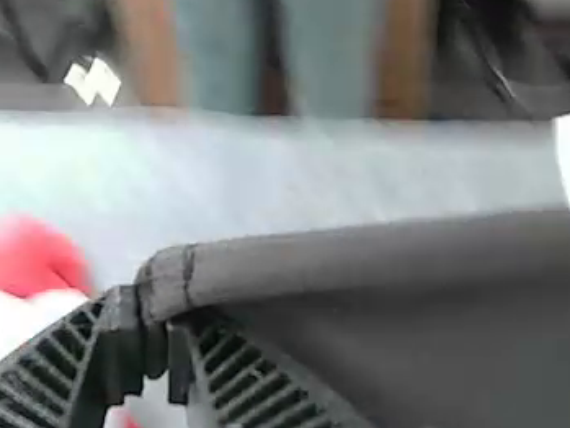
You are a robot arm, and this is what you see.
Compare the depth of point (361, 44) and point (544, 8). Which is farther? point (544, 8)
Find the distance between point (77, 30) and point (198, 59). 107.1 cm
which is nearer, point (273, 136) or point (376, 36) point (273, 136)
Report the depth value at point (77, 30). 205.9 cm
